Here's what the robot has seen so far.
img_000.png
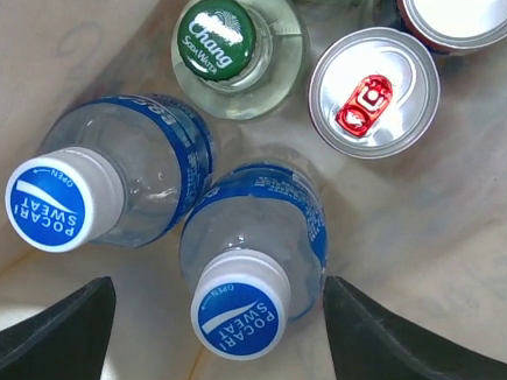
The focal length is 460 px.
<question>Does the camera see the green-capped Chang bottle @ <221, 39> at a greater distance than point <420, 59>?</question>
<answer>No.</answer>
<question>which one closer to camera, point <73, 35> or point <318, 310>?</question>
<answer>point <73, 35></answer>
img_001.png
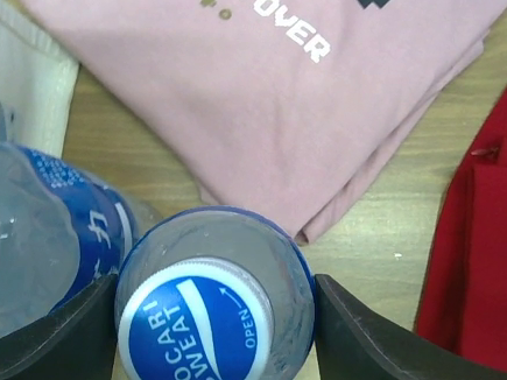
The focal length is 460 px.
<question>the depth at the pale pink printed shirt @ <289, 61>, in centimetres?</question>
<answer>28.2</answer>
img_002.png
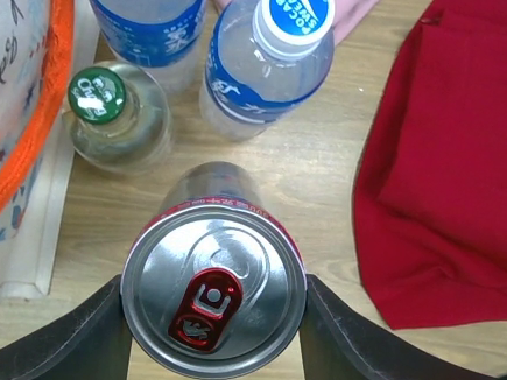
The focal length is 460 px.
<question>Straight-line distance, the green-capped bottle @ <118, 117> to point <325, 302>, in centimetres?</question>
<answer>14.8</answer>
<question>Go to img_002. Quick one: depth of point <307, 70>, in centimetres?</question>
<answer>22.5</answer>
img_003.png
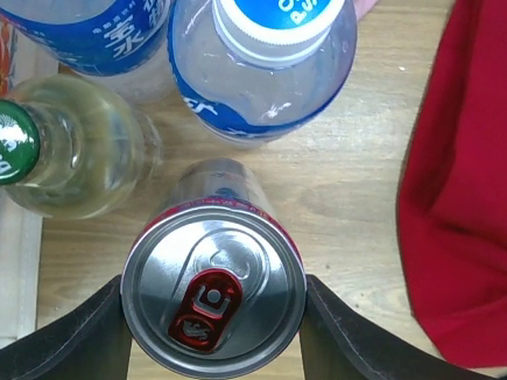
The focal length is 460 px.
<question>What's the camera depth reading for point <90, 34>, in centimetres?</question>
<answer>15.4</answer>
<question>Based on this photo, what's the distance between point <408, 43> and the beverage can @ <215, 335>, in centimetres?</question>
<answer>25.9</answer>
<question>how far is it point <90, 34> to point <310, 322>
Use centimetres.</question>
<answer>11.6</answer>
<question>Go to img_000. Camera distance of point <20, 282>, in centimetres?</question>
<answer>18.8</answer>
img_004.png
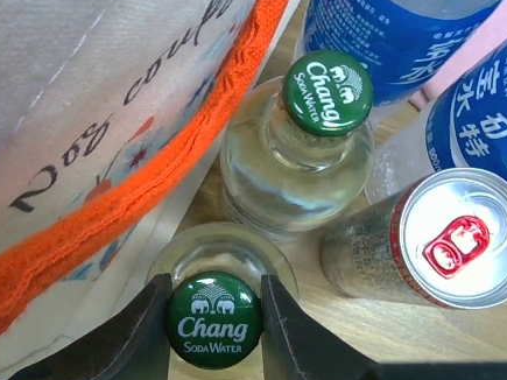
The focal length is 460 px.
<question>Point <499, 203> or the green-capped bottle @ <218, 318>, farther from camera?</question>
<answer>point <499, 203></answer>
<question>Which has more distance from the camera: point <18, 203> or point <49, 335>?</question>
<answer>point <49, 335></answer>
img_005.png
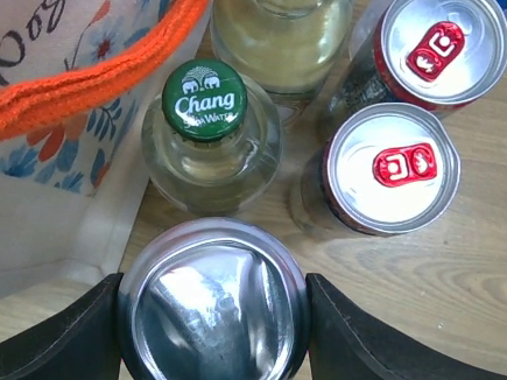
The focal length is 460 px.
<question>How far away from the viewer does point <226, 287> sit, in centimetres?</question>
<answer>12.1</answer>
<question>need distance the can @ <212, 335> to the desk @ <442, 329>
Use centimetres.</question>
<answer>23.9</answer>
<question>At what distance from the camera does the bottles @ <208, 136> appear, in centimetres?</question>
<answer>14.6</answer>
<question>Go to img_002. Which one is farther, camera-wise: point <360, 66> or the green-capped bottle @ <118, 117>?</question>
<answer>point <360, 66></answer>
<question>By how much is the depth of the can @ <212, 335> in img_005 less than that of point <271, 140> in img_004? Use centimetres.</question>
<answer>4.5</answer>
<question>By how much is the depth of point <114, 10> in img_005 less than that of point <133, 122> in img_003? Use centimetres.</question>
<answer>4.1</answer>
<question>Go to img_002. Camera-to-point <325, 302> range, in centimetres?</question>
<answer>11.4</answer>
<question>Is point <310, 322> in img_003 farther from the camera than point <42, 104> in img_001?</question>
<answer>No.</answer>
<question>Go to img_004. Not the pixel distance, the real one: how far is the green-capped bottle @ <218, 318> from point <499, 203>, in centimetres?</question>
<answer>11.4</answer>
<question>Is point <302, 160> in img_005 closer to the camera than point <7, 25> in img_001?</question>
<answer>No.</answer>
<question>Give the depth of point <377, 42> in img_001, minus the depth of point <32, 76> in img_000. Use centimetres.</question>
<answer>14.7</answer>
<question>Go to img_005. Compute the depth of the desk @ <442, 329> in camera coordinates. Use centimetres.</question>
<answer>30.5</answer>
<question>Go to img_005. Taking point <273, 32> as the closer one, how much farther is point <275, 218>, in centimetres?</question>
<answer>11.8</answer>
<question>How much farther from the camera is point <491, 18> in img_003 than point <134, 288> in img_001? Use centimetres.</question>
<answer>16.8</answer>
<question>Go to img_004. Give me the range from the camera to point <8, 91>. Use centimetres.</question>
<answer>6.3</answer>
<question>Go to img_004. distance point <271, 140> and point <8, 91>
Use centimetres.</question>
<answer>10.7</answer>
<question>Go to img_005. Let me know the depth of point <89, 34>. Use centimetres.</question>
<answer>16.5</answer>
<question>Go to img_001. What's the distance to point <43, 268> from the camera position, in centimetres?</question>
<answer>12.3</answer>
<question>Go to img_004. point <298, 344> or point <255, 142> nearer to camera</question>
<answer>point <298, 344></answer>
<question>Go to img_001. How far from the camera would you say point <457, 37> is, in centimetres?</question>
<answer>29.0</answer>
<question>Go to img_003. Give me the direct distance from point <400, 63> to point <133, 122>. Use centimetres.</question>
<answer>19.1</answer>
